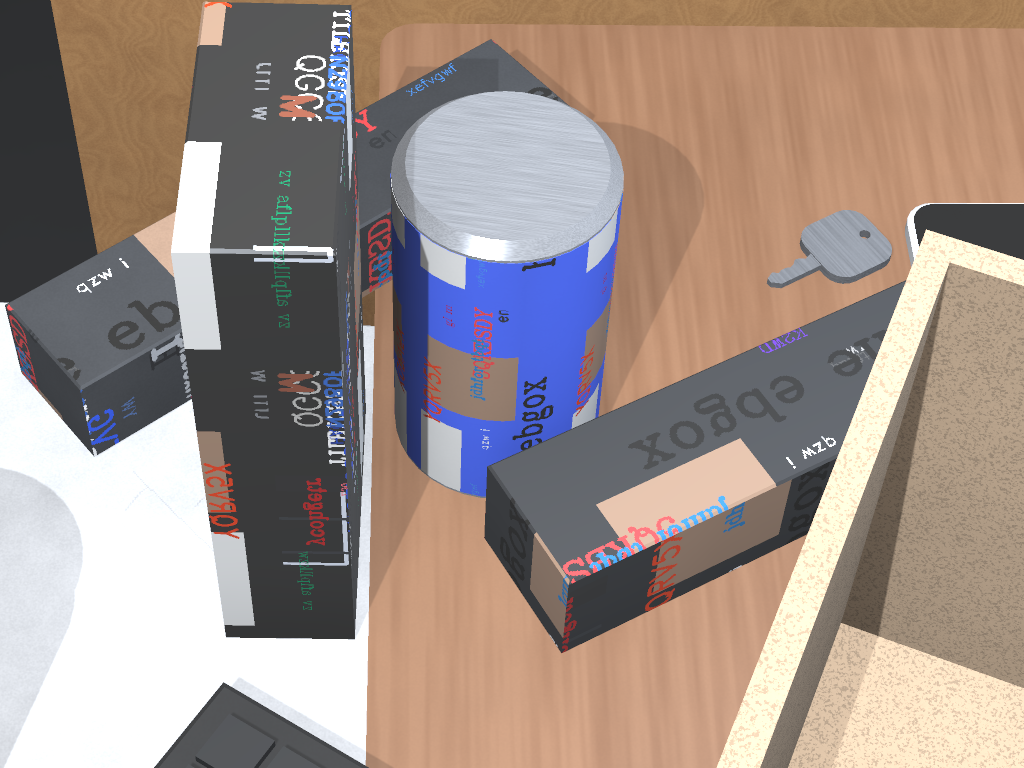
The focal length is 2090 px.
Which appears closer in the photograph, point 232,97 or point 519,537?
point 232,97

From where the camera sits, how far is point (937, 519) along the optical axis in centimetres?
58.3

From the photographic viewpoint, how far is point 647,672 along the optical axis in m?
0.629

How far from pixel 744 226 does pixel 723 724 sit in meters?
0.200

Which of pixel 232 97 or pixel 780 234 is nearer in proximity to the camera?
pixel 232 97

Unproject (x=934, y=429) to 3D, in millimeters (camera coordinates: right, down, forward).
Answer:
(112, 12, 555)

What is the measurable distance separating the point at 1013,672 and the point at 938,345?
0.139 metres

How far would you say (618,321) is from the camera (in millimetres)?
713

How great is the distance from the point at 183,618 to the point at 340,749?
66 millimetres

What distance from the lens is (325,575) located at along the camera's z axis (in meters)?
0.604

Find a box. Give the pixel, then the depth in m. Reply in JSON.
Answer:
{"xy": [275, 312], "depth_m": 0.510}

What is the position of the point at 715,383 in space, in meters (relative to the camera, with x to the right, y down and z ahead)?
(0.063, 0.000, 0.647)

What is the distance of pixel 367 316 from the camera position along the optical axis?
1206 millimetres

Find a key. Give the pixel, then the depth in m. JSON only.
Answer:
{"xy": [838, 250], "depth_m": 0.732}

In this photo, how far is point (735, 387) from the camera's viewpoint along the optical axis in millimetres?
646

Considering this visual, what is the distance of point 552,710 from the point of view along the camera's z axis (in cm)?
62.0

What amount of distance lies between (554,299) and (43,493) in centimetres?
18.6

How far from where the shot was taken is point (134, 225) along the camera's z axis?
3.790 feet
